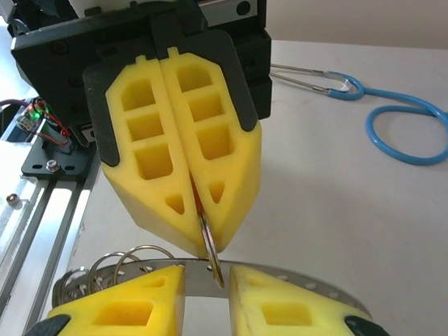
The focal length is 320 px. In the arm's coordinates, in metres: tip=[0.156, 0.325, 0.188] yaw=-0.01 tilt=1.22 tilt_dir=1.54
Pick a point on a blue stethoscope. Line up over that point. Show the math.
Blue stethoscope: at (411, 159)
Going straight down, the gripper lands at: (207, 282)
Error right in the image ≈ 0.260 m
Error up in the image ≈ 0.232 m
Image right, in the arm's axes = (cos(yaw), sin(yaw)) = (cos(-0.01), sin(-0.01)) = (1.000, -0.010)
Image up, in the arm's axes = (-sin(yaw), cos(yaw)) = (0.010, 1.000)
Move = error right × image right + error up × image up = 0.260 × (1.000, -0.010) + 0.232 × (0.010, 1.000) = (0.262, 0.229) m
New position = tip + move = (0.156, 0.325) + (0.262, 0.229) = (0.418, 0.554) m
Distance to move = √(0.262² + 0.229²) = 0.348 m
Lined up to begin with (within 0.02 m)? 0.348 ≥ 0.02, so no
